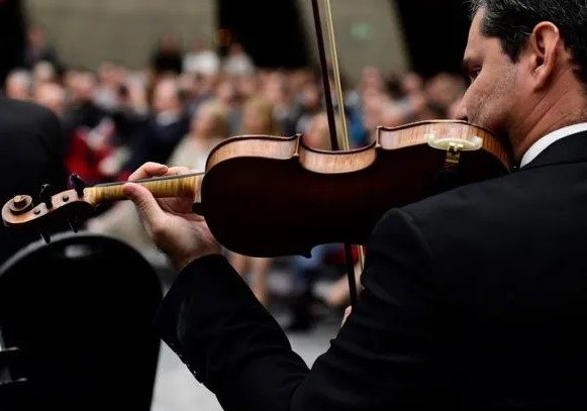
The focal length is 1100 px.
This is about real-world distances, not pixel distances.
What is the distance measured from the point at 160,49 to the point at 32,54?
1.98 meters

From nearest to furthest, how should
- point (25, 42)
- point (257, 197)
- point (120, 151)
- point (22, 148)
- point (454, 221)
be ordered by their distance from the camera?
point (454, 221) < point (257, 197) < point (22, 148) < point (120, 151) < point (25, 42)

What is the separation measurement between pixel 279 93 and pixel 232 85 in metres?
0.78

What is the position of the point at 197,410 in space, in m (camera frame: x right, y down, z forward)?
(-0.44, 0.94, 5.01)

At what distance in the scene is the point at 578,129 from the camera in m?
1.57

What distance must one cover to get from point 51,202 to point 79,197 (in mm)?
59

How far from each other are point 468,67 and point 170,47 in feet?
45.9

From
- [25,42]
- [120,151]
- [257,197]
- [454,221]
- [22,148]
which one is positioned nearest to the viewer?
[454,221]

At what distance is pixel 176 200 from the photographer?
6.33 feet

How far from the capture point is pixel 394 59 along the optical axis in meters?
15.9

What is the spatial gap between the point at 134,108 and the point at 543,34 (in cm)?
1002

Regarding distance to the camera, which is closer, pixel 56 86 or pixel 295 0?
pixel 56 86

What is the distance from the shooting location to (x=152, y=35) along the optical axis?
17.3m

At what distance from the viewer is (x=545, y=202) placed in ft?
4.82

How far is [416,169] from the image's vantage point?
1.82 m

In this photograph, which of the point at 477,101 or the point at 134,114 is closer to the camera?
the point at 477,101

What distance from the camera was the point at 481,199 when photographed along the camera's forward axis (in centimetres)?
147

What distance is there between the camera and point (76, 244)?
2657 mm

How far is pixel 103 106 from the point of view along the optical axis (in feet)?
36.3

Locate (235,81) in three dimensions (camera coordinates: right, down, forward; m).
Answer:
(-0.65, -1.41, 12.43)

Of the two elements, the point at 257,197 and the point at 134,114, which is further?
the point at 134,114

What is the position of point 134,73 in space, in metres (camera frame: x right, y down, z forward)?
(-2.41, -2.01, 16.62)

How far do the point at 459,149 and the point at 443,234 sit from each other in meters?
0.32
